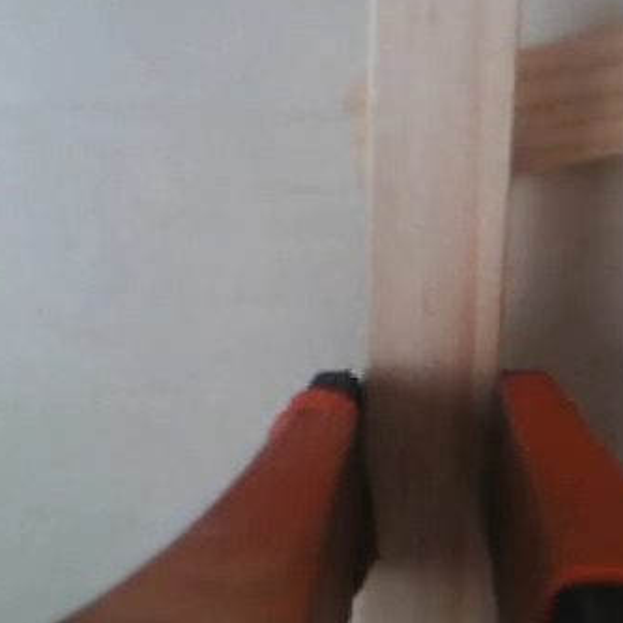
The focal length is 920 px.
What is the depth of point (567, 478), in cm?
8.6
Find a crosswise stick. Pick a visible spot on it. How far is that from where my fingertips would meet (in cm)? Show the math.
Where the fingertips would meet: pixel (433, 439), depth: about 12.0 cm
Crosswise stick: pixel (446, 23), depth: about 10.2 cm
Forward = object depth - fingertip depth = 10.2 - 12.0 = -1.8 cm
Right of the fingertips: about 0.2 cm
Down from the fingertips: about -5.1 cm
Distance = sqrt(forward^2 + right^2 + down^2) = sqrt((-1.8)^2 + 0.2^2 + (-5.1)^2) = 5.4 cm
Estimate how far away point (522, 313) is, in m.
0.141
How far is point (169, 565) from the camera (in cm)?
7.1
